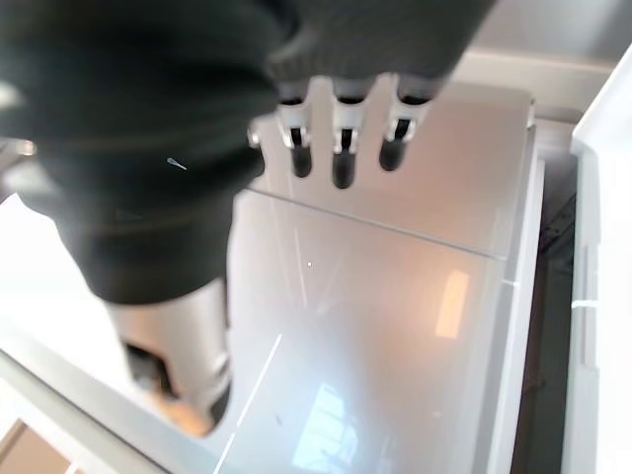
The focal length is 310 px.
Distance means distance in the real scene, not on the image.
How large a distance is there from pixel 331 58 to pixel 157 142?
40mm

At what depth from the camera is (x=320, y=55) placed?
63mm

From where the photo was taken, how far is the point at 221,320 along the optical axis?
82mm

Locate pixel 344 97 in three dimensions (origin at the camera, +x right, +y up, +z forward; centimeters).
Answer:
(1.9, 6.8, 13.8)

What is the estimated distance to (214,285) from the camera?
0.243ft

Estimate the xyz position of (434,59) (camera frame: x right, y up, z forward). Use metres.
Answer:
(0.029, 0.043, 0.069)

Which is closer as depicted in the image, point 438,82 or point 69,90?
point 69,90

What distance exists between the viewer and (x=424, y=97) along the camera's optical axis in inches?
5.79

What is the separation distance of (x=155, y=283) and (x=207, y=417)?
46 mm

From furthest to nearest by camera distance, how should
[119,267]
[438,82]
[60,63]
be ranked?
1. [438,82]
2. [119,267]
3. [60,63]

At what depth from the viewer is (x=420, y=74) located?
0.245ft

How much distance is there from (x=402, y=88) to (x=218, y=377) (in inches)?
4.73

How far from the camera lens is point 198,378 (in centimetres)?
7.9

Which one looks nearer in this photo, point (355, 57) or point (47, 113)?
point (47, 113)

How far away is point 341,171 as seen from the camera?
190mm

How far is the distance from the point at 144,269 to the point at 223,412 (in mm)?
58

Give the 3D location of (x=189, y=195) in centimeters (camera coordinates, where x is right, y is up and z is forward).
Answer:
(-2.1, 1.1, 5.9)

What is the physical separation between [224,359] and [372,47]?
8.3 cm

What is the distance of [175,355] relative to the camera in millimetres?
73

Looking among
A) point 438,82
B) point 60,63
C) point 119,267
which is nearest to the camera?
point 60,63

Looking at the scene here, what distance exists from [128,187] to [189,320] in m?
0.032

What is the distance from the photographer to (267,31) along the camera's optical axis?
50 mm

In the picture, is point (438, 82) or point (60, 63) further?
point (438, 82)
